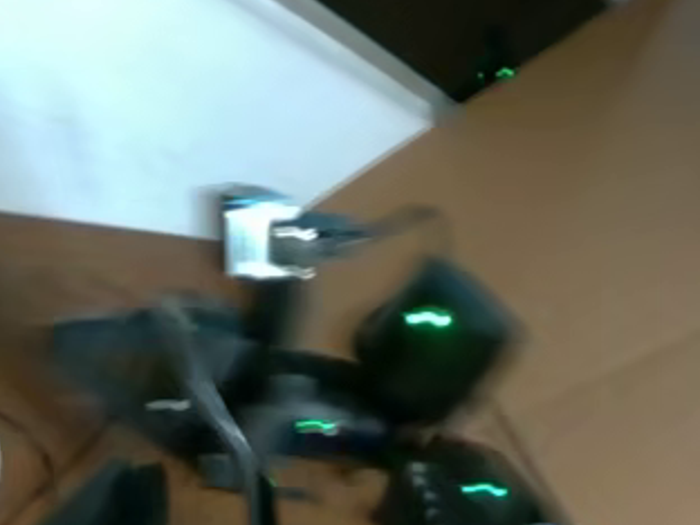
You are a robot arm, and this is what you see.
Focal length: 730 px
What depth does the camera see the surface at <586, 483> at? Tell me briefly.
I'd say 965mm.
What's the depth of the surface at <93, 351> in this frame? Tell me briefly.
311mm.
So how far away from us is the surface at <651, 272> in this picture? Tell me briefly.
It's 947mm away.
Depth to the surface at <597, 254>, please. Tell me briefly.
The depth is 973mm.
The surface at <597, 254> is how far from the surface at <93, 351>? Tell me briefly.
Best guess: 790mm.
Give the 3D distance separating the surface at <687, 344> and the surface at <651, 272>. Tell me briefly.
Best guess: 95mm.
